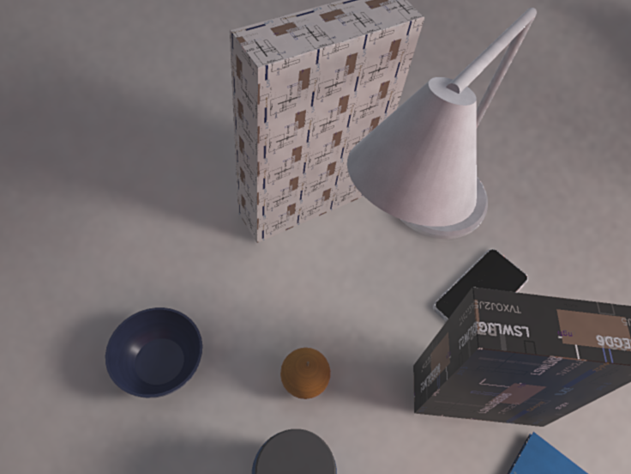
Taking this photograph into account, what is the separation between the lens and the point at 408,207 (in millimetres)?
431

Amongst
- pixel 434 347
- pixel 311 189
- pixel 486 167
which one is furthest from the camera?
pixel 486 167

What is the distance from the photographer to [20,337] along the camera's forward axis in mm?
651

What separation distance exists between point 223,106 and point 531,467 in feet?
2.288

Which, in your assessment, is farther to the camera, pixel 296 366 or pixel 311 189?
pixel 311 189

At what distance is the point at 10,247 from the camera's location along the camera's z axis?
71.6 cm

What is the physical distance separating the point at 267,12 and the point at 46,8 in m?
0.408

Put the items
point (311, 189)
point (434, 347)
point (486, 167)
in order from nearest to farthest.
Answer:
1. point (434, 347)
2. point (311, 189)
3. point (486, 167)

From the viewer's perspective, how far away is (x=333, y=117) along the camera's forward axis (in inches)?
24.38

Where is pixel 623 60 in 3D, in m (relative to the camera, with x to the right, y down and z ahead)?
(0.631, -0.361, 1.076)

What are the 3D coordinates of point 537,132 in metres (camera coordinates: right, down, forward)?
(0.396, -0.186, 0.937)

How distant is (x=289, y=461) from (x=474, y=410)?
239 millimetres

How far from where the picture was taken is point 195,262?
0.731 m

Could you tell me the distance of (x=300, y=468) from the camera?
0.508 m

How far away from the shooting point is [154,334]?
661 millimetres

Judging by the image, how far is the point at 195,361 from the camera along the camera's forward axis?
2.073 feet

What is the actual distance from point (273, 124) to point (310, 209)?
21.3 cm

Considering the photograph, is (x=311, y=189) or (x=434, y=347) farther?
(x=311, y=189)

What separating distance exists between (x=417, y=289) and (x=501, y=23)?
0.680 meters

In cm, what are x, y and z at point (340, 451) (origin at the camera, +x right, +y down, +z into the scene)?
(3.0, 25.1, 61.5)

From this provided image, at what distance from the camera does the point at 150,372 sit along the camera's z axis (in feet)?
2.098

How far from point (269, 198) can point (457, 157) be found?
12.37 inches
